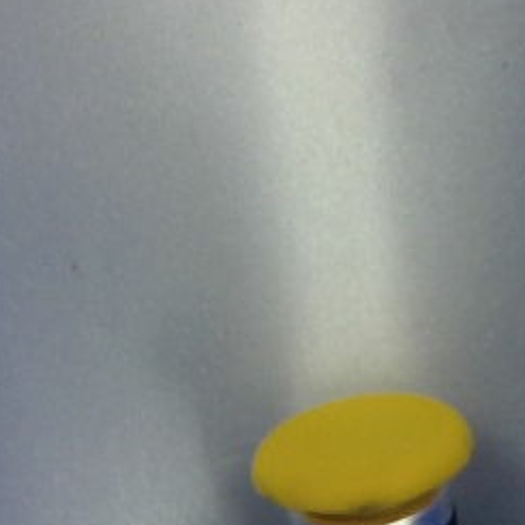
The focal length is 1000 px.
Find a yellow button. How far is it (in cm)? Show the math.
Location: (361, 455)
Edges: (256, 456), (470, 456)
Size in pixels = 470 - 256 = 214 px
True size ≈ 3.9 cm
Depth = focal length * true size / size in pixels = 1000 * 3.9 / 214 = 18.2 cm
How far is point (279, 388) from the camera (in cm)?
19.3
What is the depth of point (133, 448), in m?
0.195
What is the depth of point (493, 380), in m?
0.193
